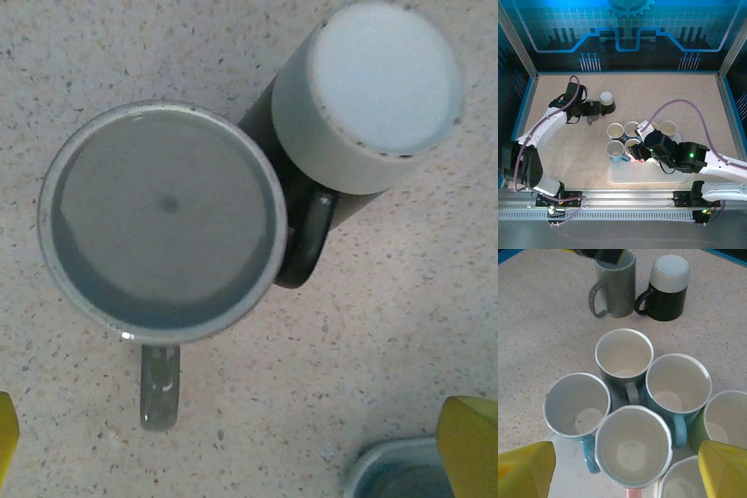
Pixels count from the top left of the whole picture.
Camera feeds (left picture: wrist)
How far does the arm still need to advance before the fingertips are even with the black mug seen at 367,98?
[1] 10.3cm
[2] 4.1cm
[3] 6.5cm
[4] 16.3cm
1
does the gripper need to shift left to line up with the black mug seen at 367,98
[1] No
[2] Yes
1
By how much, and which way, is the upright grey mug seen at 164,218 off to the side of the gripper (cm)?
1.9cm to the left
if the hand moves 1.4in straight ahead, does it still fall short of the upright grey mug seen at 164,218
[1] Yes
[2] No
1
